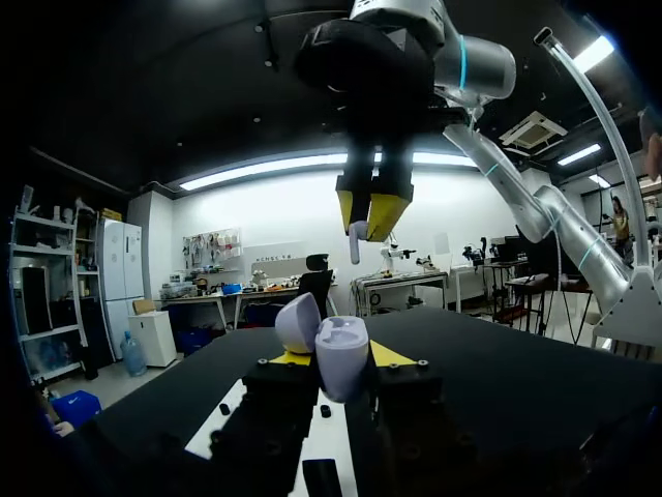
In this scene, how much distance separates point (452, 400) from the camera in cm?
18.9

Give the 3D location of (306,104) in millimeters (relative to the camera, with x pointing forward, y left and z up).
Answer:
(2402, 547, 2154)

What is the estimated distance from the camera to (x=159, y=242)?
8.549 ft

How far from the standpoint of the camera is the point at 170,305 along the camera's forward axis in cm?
234.6

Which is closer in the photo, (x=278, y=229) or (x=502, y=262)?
(x=502, y=262)

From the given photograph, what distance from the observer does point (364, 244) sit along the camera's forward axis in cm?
308.8

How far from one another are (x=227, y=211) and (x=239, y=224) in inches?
13.44

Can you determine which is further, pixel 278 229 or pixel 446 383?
pixel 278 229

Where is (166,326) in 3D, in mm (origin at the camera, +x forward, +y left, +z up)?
(1786, 2077, -758)

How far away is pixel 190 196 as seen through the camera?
303.9 cm

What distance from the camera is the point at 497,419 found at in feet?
0.422

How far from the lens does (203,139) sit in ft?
8.228

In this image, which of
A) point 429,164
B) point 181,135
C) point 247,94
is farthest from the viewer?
point 429,164

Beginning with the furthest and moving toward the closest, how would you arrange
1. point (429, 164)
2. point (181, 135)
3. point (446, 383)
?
point (429, 164) → point (181, 135) → point (446, 383)

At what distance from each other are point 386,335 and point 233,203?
340.1 cm

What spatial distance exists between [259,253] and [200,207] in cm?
145.3

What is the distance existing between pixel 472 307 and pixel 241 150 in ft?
14.481

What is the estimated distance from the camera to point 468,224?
323.3cm

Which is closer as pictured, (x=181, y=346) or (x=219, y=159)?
(x=181, y=346)

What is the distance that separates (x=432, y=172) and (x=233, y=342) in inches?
147.87

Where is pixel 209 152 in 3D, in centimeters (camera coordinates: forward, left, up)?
(258.0, 211.6, 166.9)

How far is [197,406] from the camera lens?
18.8 cm

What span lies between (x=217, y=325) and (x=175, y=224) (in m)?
1.994
